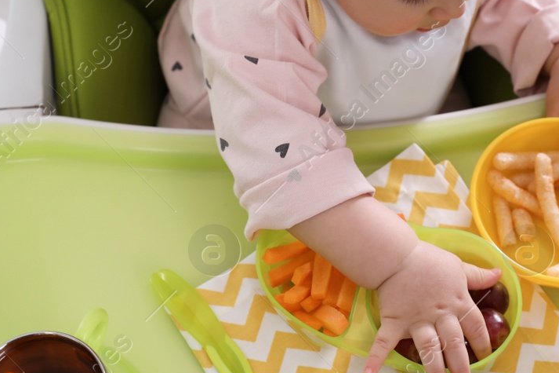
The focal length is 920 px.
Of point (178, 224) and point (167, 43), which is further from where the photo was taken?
point (167, 43)

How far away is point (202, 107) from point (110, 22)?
128 mm

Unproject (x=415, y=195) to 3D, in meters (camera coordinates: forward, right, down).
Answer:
(0.80, 0.12, 0.01)

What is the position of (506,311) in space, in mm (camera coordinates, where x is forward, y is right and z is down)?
(739, 182, 100)

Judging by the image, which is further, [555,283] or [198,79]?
[198,79]

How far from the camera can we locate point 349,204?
29.4 inches

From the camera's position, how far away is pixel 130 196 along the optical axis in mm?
833

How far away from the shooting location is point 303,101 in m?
0.78

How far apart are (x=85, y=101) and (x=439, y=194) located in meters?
0.37

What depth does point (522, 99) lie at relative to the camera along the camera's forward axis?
2.84ft

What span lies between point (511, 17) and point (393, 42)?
0.13m

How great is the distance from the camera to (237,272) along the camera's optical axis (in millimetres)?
776

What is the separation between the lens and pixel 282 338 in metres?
0.75

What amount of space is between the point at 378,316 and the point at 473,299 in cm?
8

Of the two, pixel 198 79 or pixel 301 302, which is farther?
pixel 198 79

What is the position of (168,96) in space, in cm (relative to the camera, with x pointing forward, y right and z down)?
(110, -13, -11)

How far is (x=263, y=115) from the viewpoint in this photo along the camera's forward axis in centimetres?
76

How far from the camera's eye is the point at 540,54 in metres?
0.87

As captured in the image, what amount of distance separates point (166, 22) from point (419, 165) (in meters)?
0.36

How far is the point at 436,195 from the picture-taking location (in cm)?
80

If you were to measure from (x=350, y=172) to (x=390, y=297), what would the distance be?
4.2 inches
